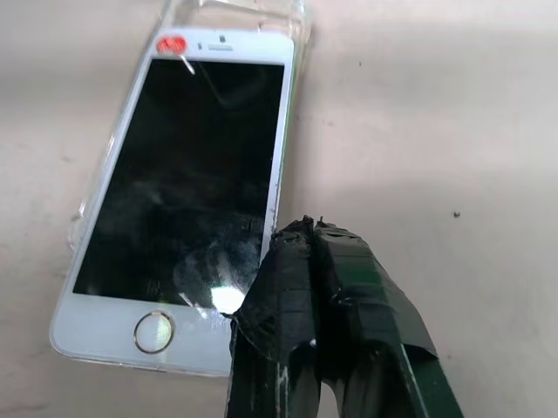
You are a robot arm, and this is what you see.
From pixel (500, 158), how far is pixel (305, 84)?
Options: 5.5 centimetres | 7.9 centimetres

7.9 centimetres

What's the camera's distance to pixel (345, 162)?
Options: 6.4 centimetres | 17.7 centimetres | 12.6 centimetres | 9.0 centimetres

12.6 centimetres

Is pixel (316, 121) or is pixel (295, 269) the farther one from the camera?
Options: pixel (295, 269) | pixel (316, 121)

pixel (316, 121)

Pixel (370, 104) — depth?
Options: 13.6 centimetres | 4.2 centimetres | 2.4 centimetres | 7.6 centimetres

13.6 centimetres

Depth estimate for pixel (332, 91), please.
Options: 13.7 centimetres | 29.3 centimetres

13.7 centimetres

